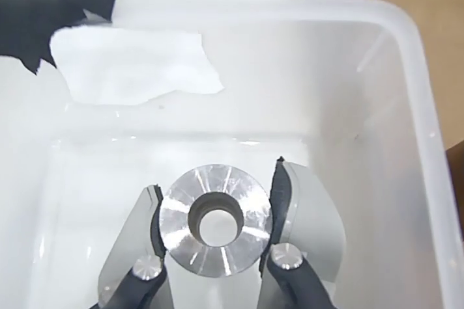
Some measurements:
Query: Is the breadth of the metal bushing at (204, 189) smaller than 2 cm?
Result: No.
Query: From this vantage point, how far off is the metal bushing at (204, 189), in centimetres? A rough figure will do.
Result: 11 cm.
